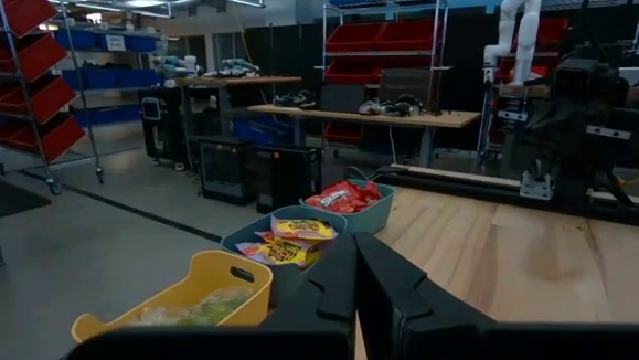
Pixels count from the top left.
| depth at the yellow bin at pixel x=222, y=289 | 0.33 m |
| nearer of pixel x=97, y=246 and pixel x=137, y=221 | pixel x=97, y=246 |
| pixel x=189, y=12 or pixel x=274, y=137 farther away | pixel x=189, y=12 |
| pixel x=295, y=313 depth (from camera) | 0.06 m |
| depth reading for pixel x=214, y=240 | 2.37 m |
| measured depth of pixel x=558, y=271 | 0.46 m |
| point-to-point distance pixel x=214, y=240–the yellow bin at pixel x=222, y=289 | 2.15 m |
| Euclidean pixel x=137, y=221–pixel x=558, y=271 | 2.77 m |
